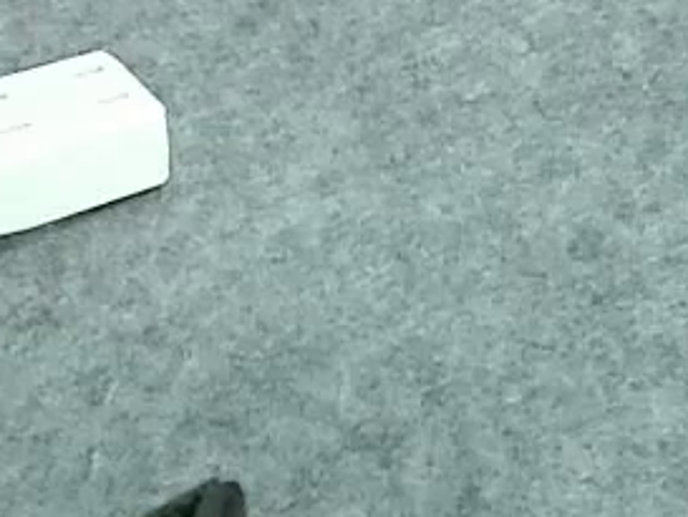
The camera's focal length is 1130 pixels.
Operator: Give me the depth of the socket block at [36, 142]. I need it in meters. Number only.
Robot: 0.224
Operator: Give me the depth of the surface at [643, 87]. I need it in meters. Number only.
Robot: 0.247
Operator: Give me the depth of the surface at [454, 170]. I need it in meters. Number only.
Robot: 0.238
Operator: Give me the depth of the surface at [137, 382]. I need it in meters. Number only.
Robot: 0.215
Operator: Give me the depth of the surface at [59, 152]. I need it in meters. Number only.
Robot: 0.225
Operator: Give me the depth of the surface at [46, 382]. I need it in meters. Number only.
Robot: 0.217
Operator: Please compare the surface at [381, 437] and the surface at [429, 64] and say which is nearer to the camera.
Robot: surface at [381, 437]
